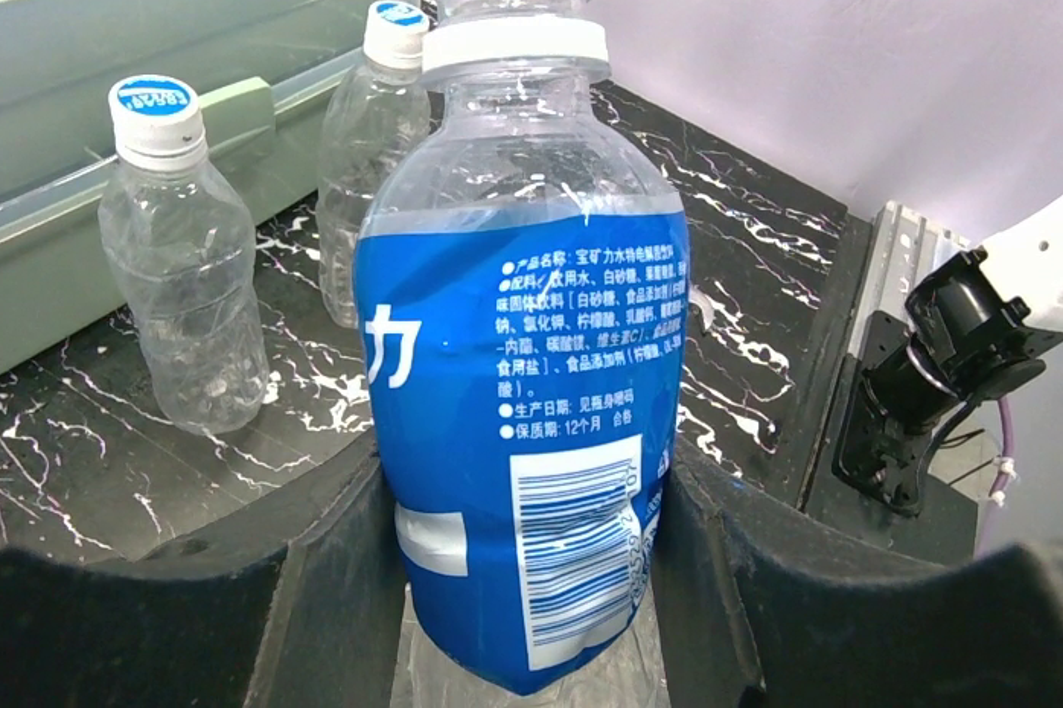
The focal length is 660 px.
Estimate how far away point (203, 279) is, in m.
0.287
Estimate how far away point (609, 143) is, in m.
0.102
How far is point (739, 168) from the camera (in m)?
0.706
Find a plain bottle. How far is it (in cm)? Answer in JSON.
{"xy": [177, 227], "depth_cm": 26.7}
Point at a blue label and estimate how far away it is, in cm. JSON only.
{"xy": [526, 318], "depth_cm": 9.0}
